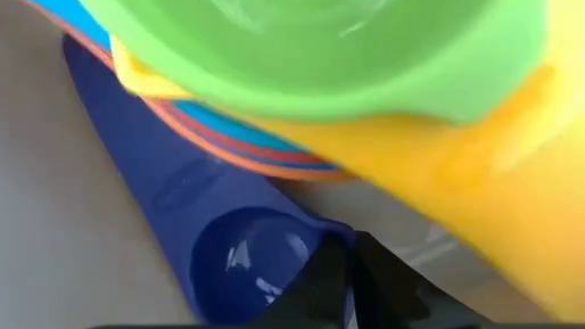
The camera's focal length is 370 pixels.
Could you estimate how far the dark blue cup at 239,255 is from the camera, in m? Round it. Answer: 0.14 m
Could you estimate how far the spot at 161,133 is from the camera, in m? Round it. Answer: 0.13 m
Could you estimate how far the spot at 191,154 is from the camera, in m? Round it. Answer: 0.13 m
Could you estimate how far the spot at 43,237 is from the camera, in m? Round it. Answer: 0.16 m
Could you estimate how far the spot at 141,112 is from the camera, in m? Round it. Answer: 0.13 m
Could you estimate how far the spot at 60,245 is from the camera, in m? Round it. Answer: 0.16 m
